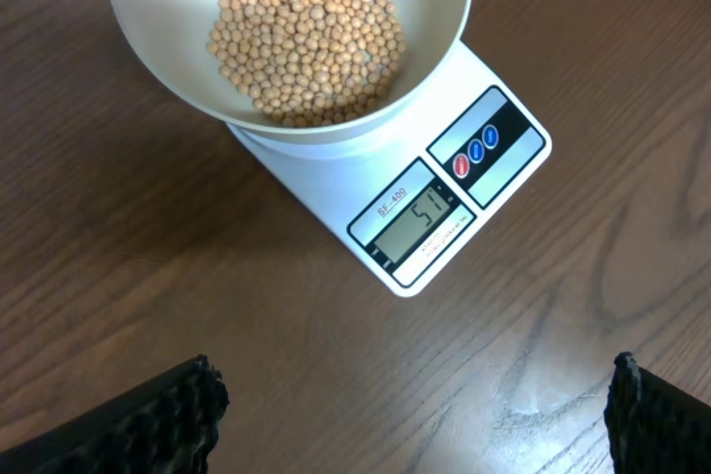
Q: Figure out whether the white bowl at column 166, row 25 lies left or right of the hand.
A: Left, judging by the image.
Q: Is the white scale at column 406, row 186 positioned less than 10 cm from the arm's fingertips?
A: No
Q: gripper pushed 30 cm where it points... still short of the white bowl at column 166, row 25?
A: No
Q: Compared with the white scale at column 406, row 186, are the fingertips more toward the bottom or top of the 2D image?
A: The fingertips are closer to the bottom edge than the white scale at column 406, row 186.
